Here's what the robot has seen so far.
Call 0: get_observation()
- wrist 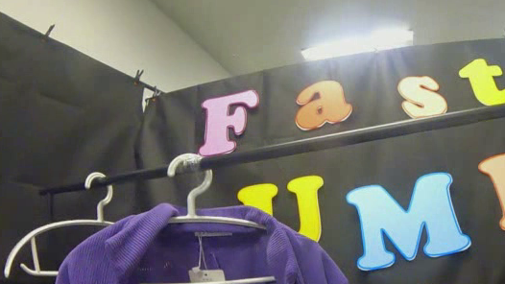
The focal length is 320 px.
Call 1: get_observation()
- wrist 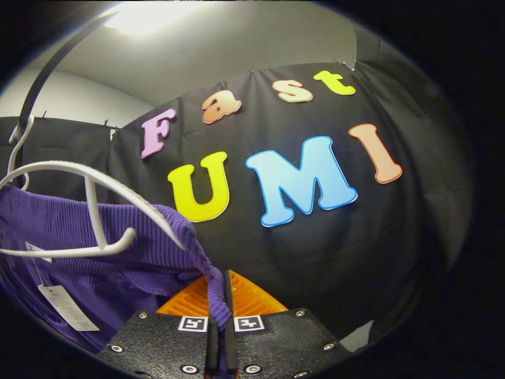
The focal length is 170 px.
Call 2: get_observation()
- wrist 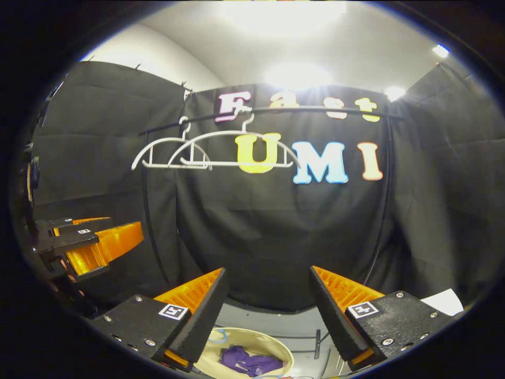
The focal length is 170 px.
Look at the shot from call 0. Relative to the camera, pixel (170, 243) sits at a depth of 0.4 m.
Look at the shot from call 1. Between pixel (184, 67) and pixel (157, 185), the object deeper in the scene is pixel (184, 67).
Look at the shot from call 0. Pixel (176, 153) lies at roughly 1.3 m from the camera.
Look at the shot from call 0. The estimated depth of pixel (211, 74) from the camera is 3.3 m.
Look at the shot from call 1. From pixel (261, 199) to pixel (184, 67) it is 2.4 m.
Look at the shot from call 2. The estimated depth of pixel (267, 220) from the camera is 1.0 m.
